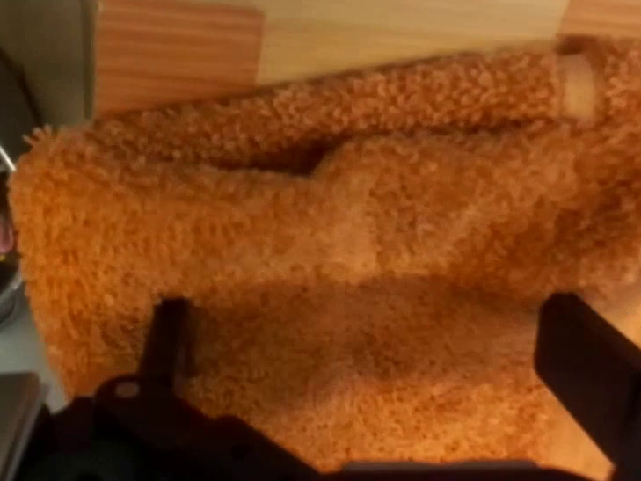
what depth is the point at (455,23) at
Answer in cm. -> 15.4 cm
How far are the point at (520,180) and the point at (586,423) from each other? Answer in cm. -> 5.5 cm
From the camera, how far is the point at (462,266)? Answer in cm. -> 16.0 cm
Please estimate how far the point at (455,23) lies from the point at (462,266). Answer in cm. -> 5.7 cm
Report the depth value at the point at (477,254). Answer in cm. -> 15.8 cm
